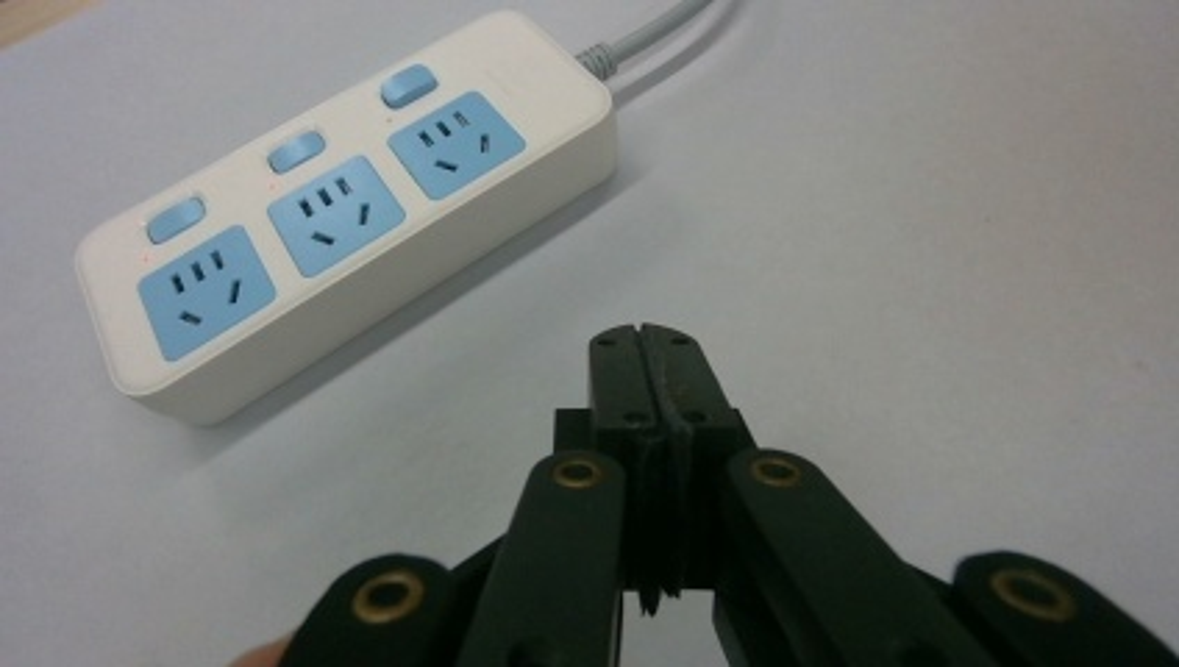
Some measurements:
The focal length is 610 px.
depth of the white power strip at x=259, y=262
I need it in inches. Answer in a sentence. From the viewpoint of this photo, the white power strip at x=259, y=262 is 6.9 inches away.
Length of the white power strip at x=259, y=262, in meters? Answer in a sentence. The longest side of the white power strip at x=259, y=262 is approximately 0.164 meters.
